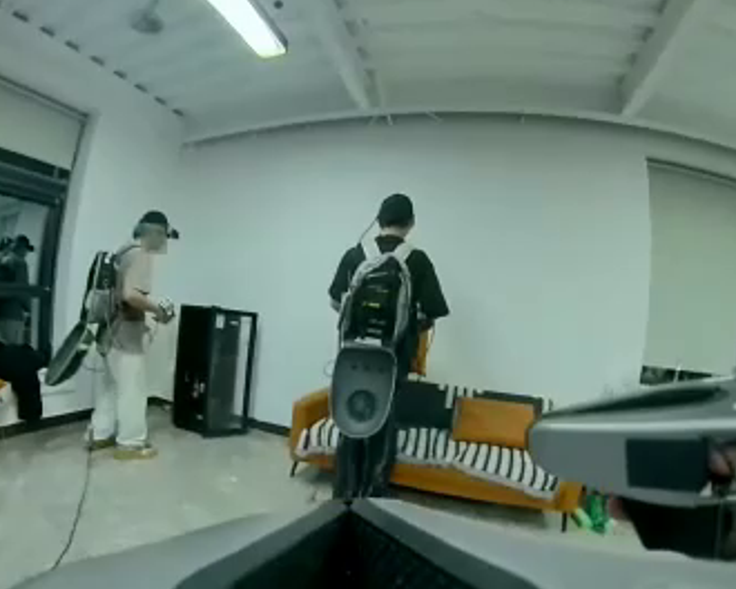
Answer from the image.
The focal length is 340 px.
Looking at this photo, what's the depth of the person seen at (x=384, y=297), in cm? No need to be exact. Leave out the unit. 153
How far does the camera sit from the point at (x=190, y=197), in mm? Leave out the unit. 2838
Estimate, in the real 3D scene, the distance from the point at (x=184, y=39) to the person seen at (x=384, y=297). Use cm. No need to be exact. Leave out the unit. 218
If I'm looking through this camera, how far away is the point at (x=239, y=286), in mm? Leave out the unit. 2640
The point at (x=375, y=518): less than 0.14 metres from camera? yep
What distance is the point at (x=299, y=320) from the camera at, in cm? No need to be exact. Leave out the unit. 249
